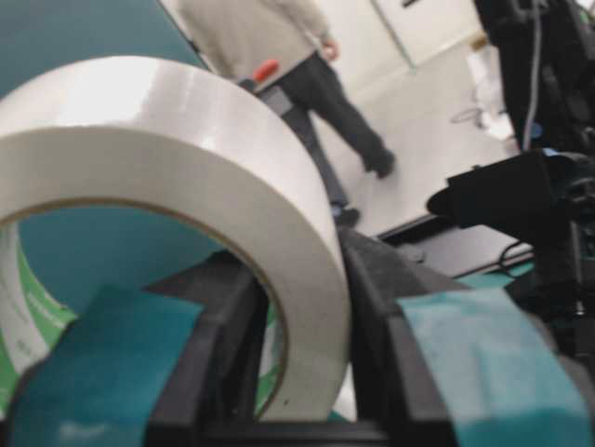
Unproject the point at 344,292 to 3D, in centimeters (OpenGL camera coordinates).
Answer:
(1.1, -1.7, -11.6)

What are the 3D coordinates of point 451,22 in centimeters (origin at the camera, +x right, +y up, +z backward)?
(106.1, 117.9, -381.4)

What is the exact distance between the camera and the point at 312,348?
0.402 feet

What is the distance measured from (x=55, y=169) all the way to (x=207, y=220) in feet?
0.087

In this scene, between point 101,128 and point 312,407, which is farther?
point 312,407

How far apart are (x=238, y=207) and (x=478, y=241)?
0.760 meters

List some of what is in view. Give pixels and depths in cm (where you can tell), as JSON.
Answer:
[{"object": "person", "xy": [307, 84]}, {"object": "roll", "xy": [187, 140], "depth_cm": 9.7}]

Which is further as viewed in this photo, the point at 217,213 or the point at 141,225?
the point at 141,225

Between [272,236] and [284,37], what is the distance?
1.999 m

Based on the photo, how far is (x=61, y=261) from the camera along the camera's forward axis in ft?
1.552

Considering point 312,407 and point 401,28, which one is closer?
point 312,407

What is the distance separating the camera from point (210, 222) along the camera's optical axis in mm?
105

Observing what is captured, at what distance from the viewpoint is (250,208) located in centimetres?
10.4

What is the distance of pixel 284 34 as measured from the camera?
6.631 feet

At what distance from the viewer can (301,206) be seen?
0.108 metres

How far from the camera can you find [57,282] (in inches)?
18.37

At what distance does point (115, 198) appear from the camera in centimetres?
10.1

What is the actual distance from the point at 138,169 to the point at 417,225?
0.889 m
